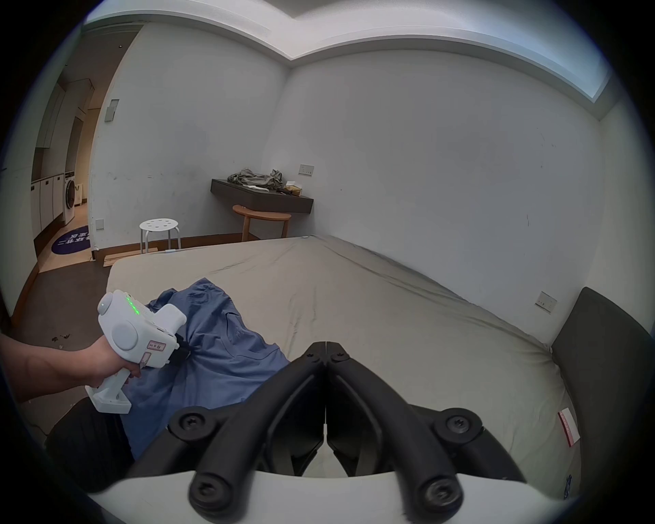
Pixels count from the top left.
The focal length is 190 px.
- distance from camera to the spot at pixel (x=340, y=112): 1.381 m
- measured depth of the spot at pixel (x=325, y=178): 1.586 m
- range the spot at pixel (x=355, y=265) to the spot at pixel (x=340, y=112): 1.379 m
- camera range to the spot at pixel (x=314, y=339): 0.505 m
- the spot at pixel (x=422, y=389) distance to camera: 0.400 m
